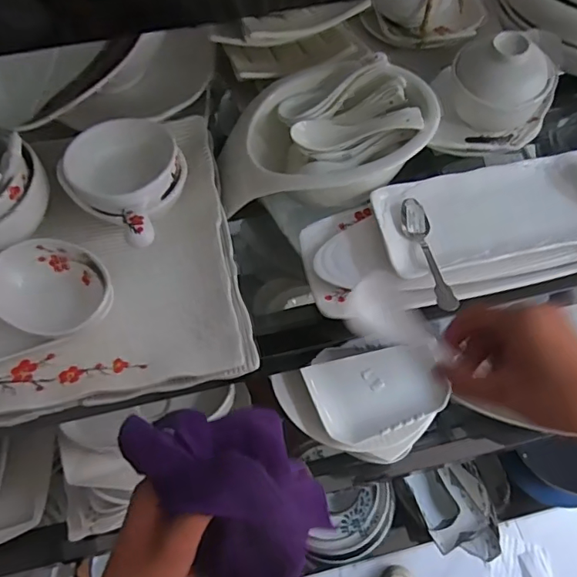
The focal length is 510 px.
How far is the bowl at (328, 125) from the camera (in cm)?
58.0
